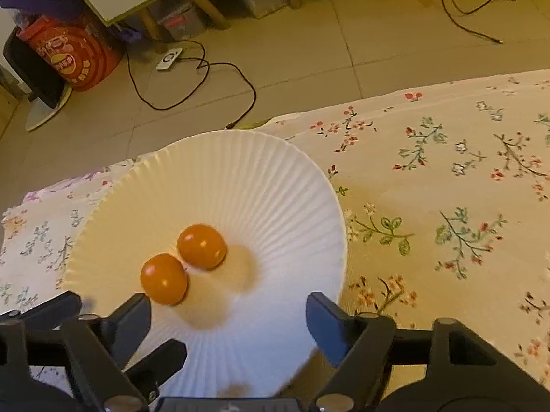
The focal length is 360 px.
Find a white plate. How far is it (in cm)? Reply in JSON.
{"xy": [246, 183], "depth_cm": 24.9}
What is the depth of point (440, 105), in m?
0.230
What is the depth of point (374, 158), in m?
0.236
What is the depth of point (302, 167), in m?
0.218
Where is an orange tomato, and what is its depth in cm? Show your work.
Pixel: (203, 249)
Endpoints: (184, 229), (219, 264)
Size in the image = sqrt((219 - 184)^2 + (264 - 229)^2) = 49 px
True size ≈ 3.2 cm
Distance from the camera = focal length * true size / size in the image = 360 * 3.2 / 49 = 23.5 cm
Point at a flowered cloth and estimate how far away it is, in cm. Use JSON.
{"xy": [476, 192], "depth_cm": 19.2}
